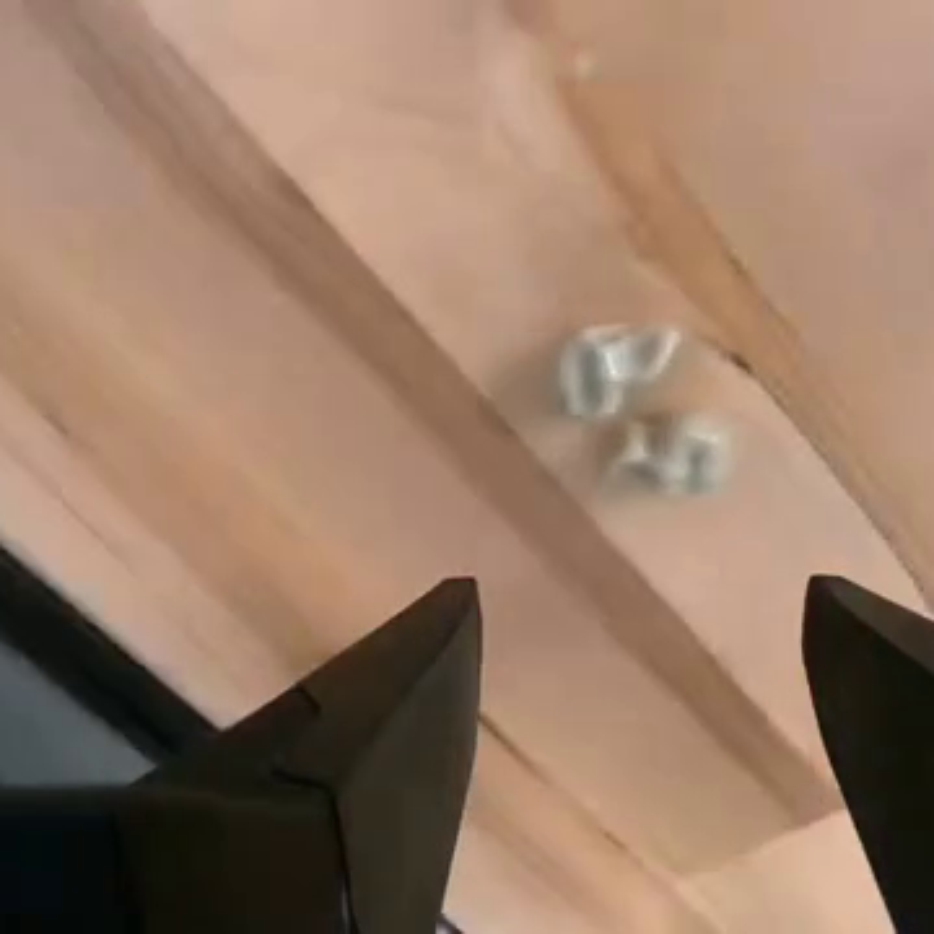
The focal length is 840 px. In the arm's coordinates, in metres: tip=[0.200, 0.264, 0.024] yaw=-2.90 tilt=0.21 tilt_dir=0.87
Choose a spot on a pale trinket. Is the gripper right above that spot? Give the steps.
Pale trinket: at (681, 457)
Spot straight below the gripper: (675, 497)
Error right in the picture ≈ 0.001 m
Error up in the picture ≈ 0.007 m
Picture right, in the arm's axes = (cos(yaw), sin(yaw)) = (cos(-2.90), sin(-2.90)) = (-0.971, -0.239)
Picture up, in the arm's axes = (-sin(yaw), cos(yaw)) = (0.239, -0.971)
Move = error right * picture right + error up * picture up = 0.001 * (-0.971, -0.239) + 0.007 * (0.239, -0.971) = (0.001, -0.007) m
New position = tip + move = (0.200, 0.264) + (0.001, -0.007) = (0.201, 0.257) m
Length of the move = sqrt(0.001^2 + (-0.007)^2) = 0.007 m
Lined up (within 0.02 m)? 0.007 < 0.02, so yes
